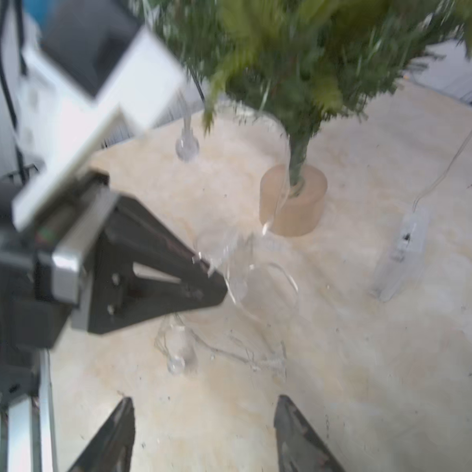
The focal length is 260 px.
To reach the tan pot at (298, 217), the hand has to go right.
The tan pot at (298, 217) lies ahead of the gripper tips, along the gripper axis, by 23.3 centimetres.
